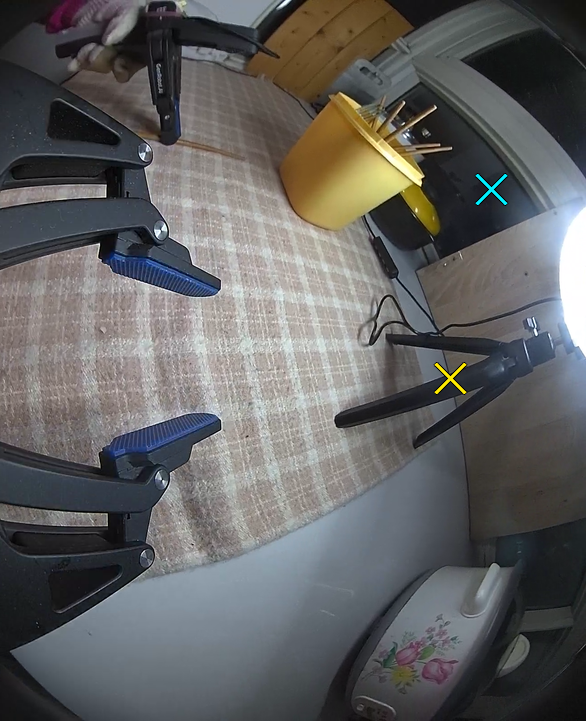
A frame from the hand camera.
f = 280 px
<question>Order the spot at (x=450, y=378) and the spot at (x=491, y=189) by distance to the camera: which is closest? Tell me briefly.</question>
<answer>Closer: the spot at (x=450, y=378)</answer>
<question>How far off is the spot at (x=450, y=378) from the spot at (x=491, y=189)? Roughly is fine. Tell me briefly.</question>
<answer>55cm or so.</answer>
